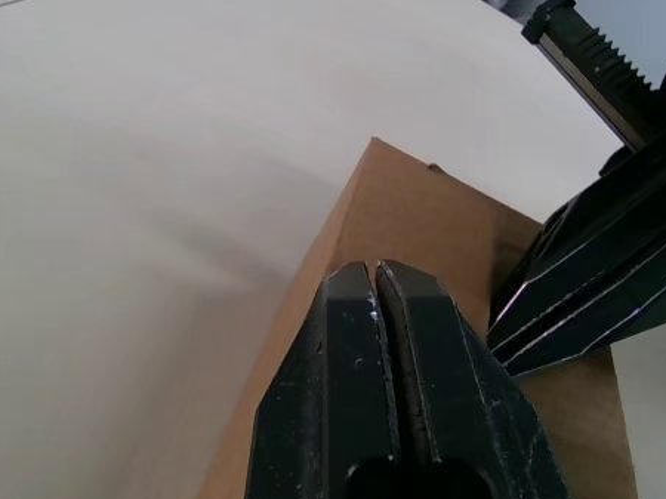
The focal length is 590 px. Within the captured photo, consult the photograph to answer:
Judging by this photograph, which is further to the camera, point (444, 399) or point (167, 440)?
point (167, 440)

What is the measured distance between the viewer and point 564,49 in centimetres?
15.1

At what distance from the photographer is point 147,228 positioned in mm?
173

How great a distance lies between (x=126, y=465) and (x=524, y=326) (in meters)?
0.086

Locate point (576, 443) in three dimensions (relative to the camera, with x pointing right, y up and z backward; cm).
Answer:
(4.2, -3.3, -10.3)

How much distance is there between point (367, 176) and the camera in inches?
5.34

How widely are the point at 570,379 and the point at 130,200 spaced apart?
5.22 inches

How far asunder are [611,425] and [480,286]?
3.4 cm

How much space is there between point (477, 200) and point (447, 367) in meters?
0.082

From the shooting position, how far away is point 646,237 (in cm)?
11.4

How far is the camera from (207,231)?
0.597 feet

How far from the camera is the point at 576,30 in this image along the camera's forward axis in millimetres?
150

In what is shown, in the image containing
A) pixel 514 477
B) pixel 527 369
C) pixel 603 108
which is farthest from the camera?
pixel 603 108

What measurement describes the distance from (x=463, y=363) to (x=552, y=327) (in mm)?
50

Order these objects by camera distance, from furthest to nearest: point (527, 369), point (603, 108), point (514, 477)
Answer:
1. point (603, 108)
2. point (527, 369)
3. point (514, 477)

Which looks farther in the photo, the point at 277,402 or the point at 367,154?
the point at 367,154

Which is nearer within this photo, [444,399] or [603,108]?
[444,399]

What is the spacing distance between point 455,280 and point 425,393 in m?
0.056

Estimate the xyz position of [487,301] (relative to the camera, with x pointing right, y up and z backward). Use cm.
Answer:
(3.0, -1.0, -11.6)

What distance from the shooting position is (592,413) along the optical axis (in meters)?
0.107

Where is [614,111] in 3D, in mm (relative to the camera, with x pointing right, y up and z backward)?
(70, 34, -146)

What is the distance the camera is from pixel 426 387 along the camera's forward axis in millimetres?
63

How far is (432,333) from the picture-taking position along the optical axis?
0.231 ft
